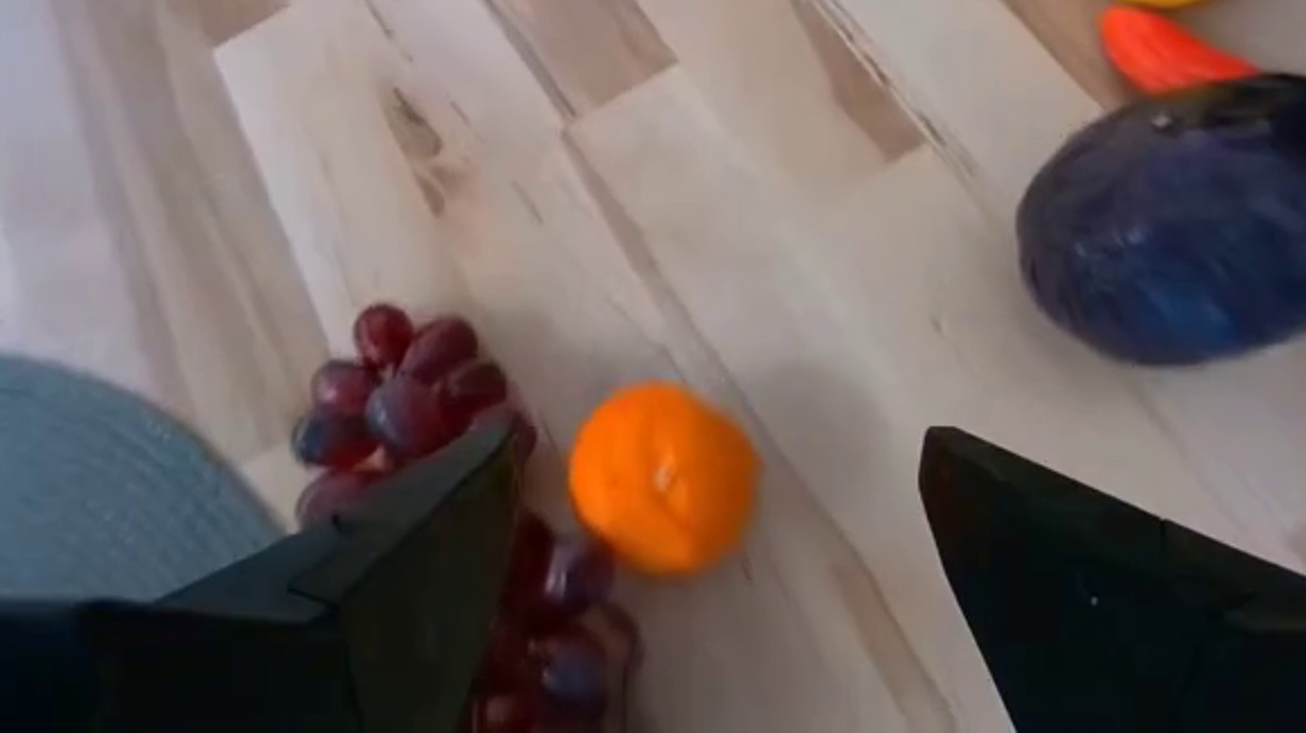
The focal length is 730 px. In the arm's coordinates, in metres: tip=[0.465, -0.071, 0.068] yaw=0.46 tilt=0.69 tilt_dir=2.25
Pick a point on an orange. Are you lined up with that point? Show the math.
Orange: at (662, 458)
Going straight down, the gripper lands at: (762, 500)
Error right in the image ≈ -0.020 m
Error up in the image ≈ 0.008 m
Image right, in the arm's axes = (cos(yaw), sin(yaw)) = (cos(0.46), sin(0.46)) = (0.896, 0.444)
Image up, in the arm's axes = (-sin(yaw), cos(yaw)) = (-0.444, 0.896)
Move = error right × image right + error up × image up = -0.020 × (0.896, 0.444) + 0.008 × (-0.444, 0.896) = (-0.021, -0.002) m
Goal = tip + move = (0.465, -0.071) + (-0.021, -0.002) = (0.444, -0.073) m
Length of the move = √((-0.021)² + (-0.002)²) = 0.021 m
Lined up (within 0.02 m)? 0.021 ≥ 0.02, so no
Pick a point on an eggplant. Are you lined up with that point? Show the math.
Eggplant: at (1203, 210)
Going straight down, the gripper lands at: (762, 500)
Error right in the image ≈ 0.085 m
Error up in the image ≈ 0.047 m
Image right, in the arm's axes = (cos(yaw), sin(yaw)) = (cos(0.46), sin(0.46)) = (0.896, 0.444)
Image up, in the arm's axes = (-sin(yaw), cos(yaw)) = (-0.444, 0.896)
Move = error right × image right + error up × image up = 0.085 × (0.896, 0.444) + 0.047 × (-0.444, 0.896) = (0.055, 0.080) m
Goal = tip + move = (0.465, -0.071) + (0.055, 0.080) = (0.520, 0.009) m
Length of the move = √(0.055² + 0.080²) = 0.097 m
Lined up (within 0.02 m)? 0.097 ≥ 0.02, so no
